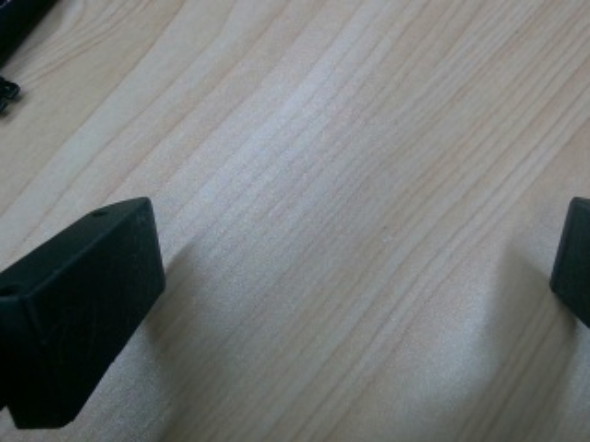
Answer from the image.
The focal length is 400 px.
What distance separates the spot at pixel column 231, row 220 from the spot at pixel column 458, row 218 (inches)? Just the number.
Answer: 2.3
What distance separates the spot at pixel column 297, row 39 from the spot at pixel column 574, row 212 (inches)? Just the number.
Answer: 3.7
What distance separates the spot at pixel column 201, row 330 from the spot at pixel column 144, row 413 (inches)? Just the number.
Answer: 0.8
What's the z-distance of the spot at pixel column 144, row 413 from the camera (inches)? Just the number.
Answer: 3.4
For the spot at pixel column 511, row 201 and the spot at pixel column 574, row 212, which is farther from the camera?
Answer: spot at pixel column 511, row 201
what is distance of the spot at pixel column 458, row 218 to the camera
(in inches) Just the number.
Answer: 3.9
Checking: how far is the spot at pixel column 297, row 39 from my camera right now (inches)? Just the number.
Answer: 4.9
